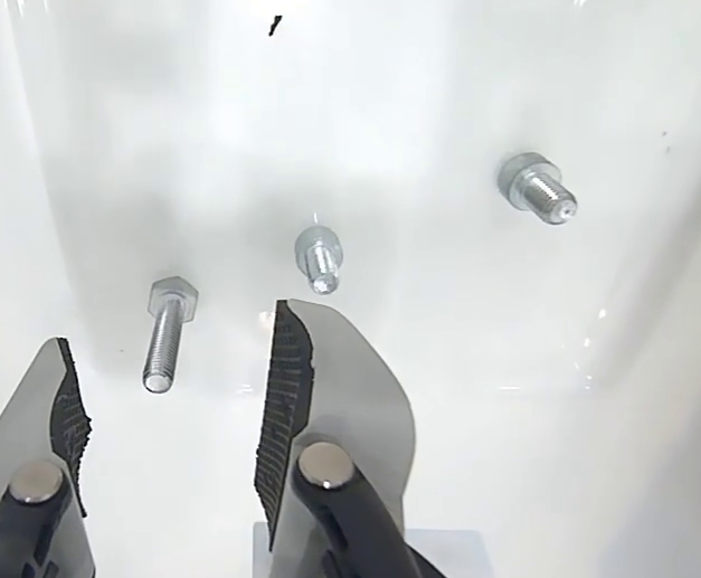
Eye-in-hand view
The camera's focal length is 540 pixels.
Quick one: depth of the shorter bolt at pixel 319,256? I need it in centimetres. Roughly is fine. 14
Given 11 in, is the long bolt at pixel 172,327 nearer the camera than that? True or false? true
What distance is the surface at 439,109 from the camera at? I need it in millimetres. 141
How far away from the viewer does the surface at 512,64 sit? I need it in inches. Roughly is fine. 5
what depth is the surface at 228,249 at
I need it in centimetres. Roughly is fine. 15
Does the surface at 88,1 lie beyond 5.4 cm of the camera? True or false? true
